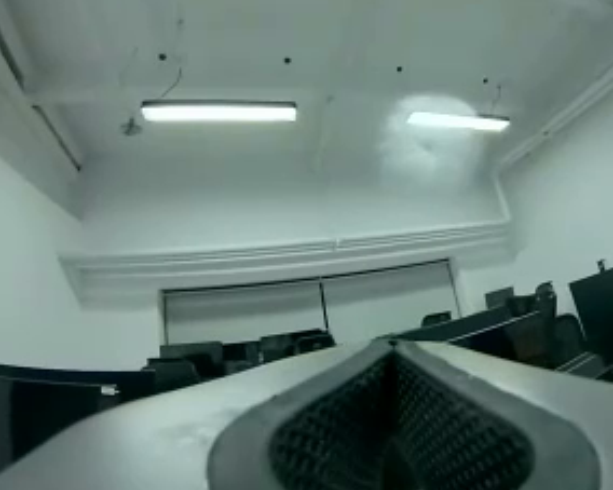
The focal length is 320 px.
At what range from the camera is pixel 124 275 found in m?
3.308

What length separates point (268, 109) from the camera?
2.334 metres

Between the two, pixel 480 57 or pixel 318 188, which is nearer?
pixel 480 57

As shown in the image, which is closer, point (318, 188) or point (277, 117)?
point (277, 117)

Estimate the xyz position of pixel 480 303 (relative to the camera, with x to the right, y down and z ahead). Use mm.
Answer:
(2282, 866, 4000)

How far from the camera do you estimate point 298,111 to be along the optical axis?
3.223 metres

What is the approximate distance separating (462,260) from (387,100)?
242.0cm

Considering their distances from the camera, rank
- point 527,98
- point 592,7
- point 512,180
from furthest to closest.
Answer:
point 512,180
point 527,98
point 592,7

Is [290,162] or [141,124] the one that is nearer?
[141,124]

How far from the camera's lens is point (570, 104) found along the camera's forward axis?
8.109 ft

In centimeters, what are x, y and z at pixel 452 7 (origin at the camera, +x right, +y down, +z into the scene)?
(109.5, -192.1, 200.2)

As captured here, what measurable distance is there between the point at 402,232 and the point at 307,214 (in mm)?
1094

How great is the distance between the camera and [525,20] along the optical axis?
2.023 metres

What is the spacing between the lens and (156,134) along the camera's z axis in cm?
339.9

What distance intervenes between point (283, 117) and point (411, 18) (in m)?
1.335

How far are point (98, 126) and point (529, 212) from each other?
5.196 m

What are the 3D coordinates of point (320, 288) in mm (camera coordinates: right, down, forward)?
(160, 522, 4005)

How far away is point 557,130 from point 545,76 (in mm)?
674

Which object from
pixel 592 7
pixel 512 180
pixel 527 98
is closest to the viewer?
pixel 592 7

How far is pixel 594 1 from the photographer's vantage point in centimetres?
158.1

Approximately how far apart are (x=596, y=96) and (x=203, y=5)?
3.740 m

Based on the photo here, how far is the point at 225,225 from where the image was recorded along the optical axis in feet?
11.952

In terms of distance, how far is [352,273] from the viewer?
407.5 centimetres
